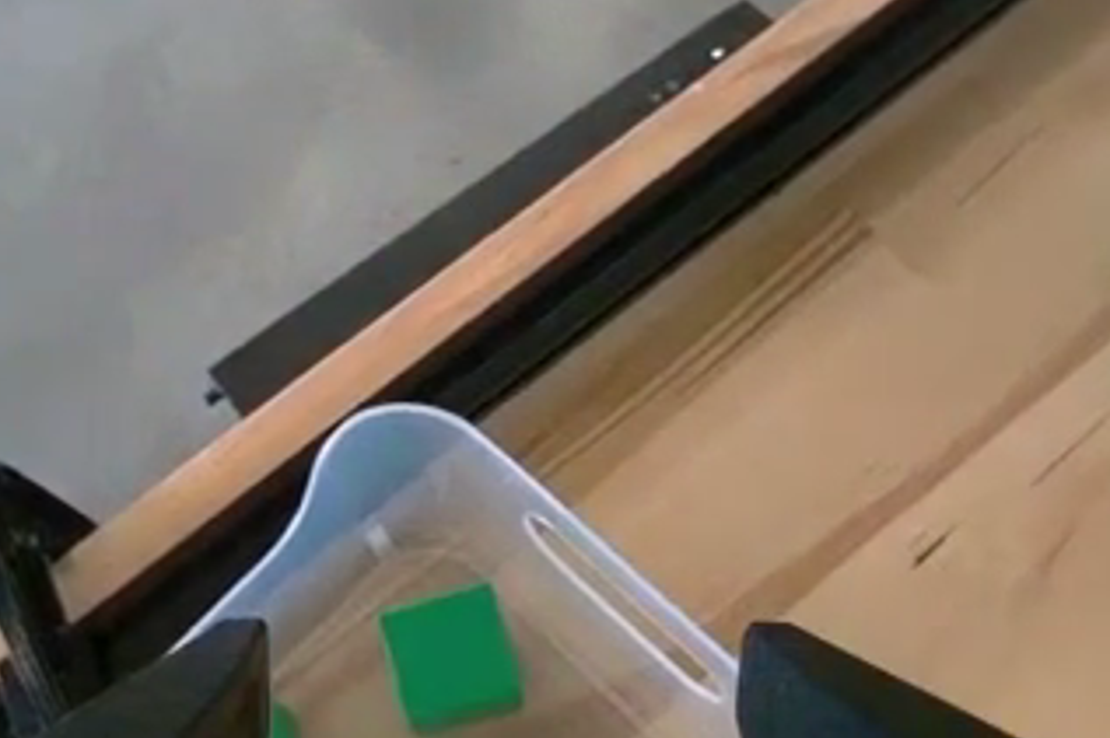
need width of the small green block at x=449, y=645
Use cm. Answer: 2.9cm
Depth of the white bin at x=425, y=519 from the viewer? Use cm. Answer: 32.4cm
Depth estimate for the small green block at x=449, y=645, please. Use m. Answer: 0.283m
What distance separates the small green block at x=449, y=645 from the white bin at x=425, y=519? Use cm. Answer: 5.1cm
